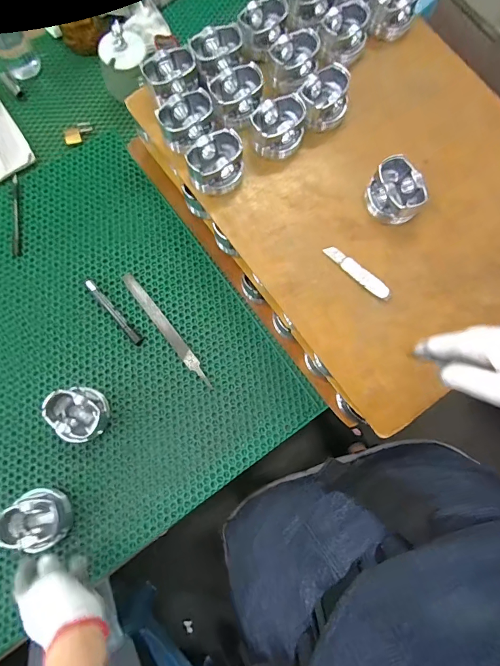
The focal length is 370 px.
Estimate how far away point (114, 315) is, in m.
0.603
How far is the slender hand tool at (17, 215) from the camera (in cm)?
64.5
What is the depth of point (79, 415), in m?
0.539
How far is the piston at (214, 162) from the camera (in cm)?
53.5
